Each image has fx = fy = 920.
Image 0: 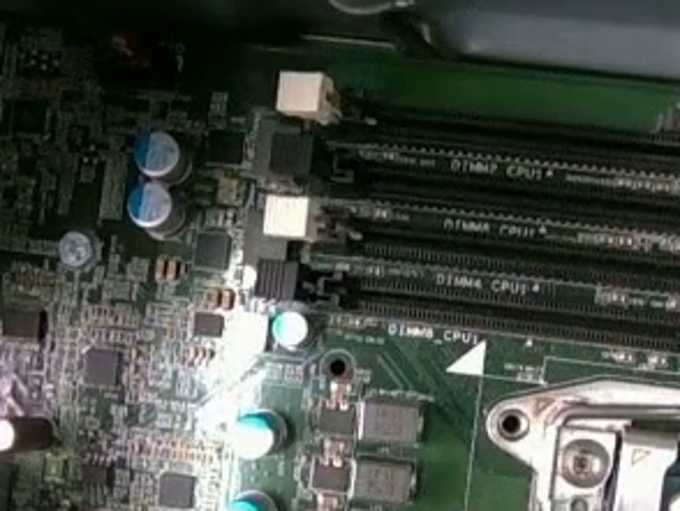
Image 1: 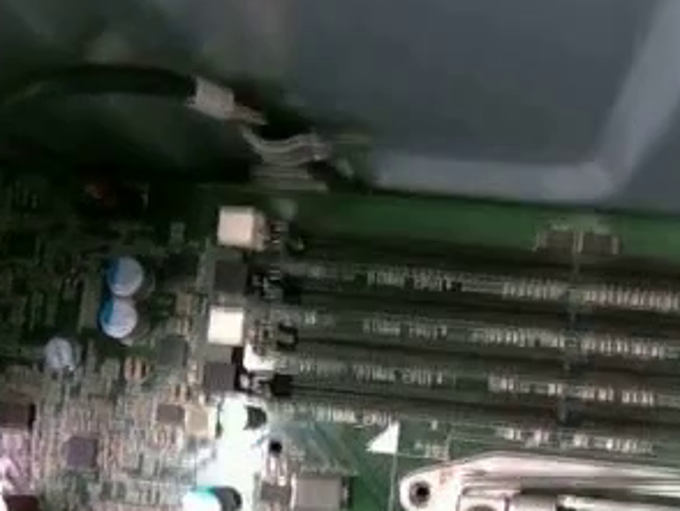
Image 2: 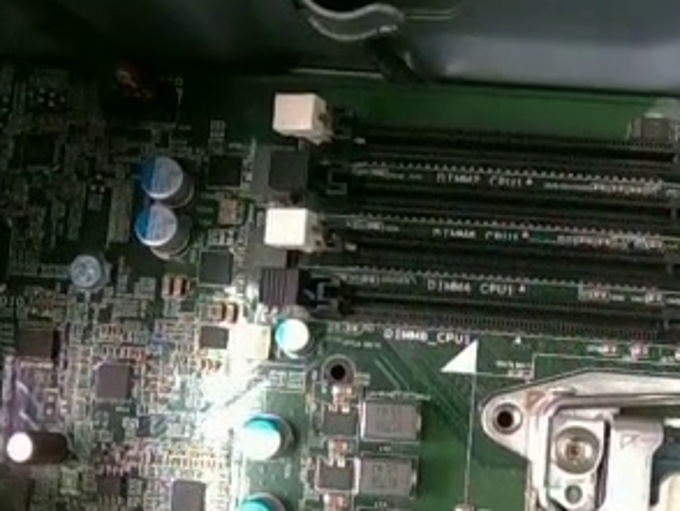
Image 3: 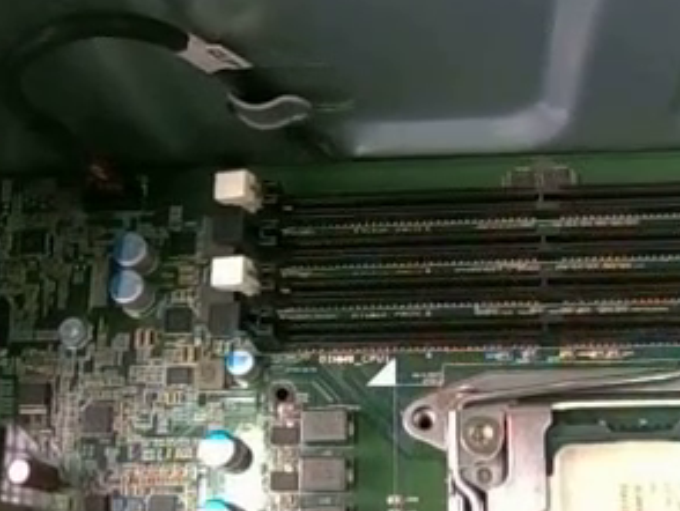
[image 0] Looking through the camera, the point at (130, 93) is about 7 inches away.
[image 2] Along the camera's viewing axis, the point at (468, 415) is 7 inches out.
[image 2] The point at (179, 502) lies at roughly 7 inches from the camera.
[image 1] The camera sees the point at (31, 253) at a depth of 8 inches.
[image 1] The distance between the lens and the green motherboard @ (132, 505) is 8 inches.
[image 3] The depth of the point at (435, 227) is 8 inches.
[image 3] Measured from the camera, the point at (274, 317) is 8 inches away.
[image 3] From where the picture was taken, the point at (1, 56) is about 7 inches away.
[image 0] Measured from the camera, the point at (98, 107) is 7 inches away.
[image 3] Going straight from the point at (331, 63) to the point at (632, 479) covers 4 inches.
